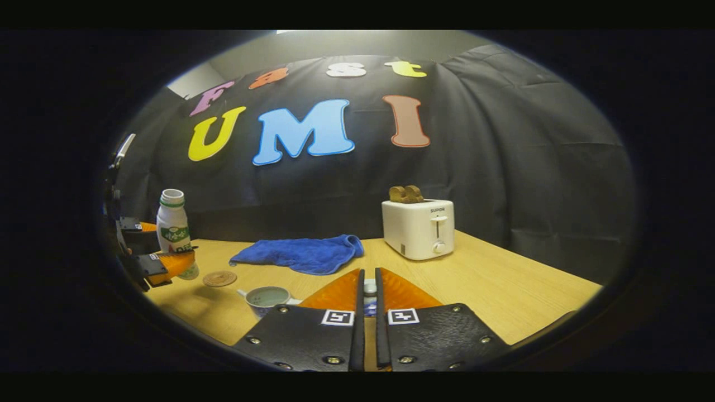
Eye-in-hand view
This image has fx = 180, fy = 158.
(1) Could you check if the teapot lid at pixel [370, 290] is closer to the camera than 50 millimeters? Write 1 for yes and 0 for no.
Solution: 0
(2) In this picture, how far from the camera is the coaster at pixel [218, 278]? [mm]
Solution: Approximately 281 millimeters.
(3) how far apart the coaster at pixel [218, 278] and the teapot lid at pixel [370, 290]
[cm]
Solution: Approximately 39.7 centimeters.
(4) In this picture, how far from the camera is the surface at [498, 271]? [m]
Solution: Approximately 0.237 meters.
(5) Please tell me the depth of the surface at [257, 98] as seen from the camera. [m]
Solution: Approximately 0.570 meters.
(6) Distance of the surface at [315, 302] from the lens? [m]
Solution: Approximately 0.085 meters.
